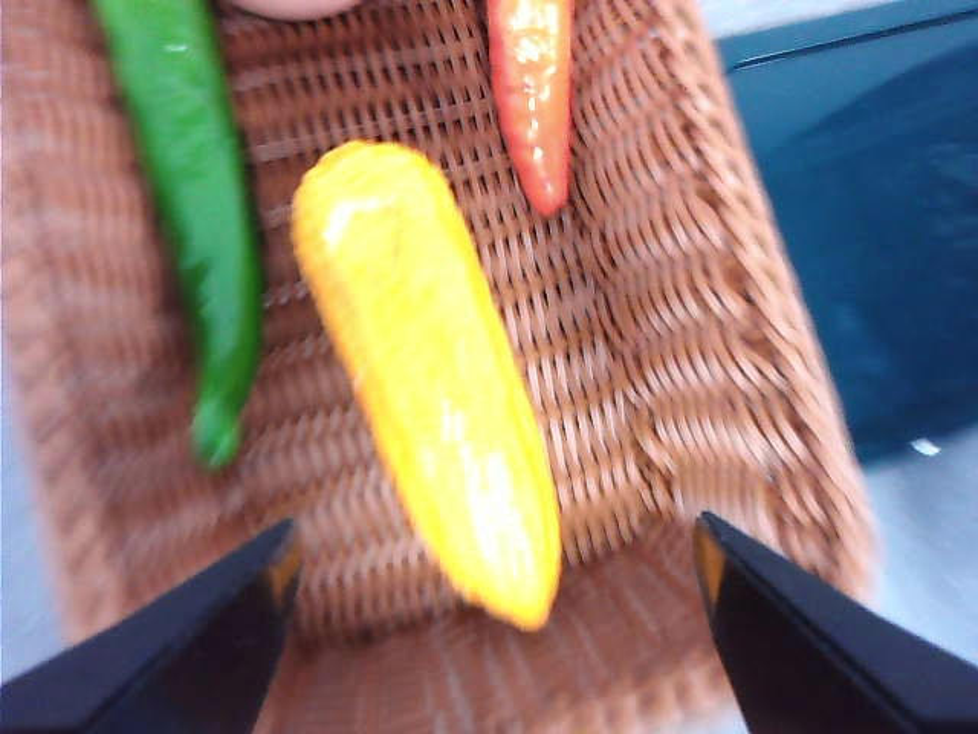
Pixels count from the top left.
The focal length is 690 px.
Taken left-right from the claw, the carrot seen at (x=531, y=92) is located 0.9 cm to the right.
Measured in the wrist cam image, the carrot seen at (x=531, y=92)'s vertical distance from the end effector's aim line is 7.6 cm up.
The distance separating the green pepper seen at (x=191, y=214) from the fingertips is 14.5 cm.
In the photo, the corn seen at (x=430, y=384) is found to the left of the gripper.
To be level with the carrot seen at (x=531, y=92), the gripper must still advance 13.6 cm.
